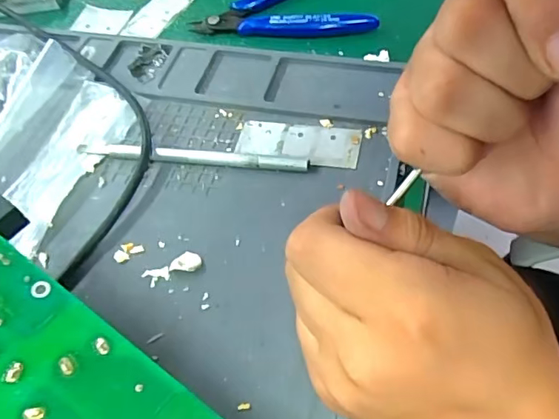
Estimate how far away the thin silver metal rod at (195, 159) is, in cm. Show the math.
Edges: (79, 149), (309, 165)
True size: about 12.7 cm
Size in pixels = sqrt((309 - 79)^2 + (165 - 149)^2) = 231 px
Focal length: about 500 px
Distance = focal length * true size / size in pixels = 500 * 12.7 / 231 = 27.5 cm
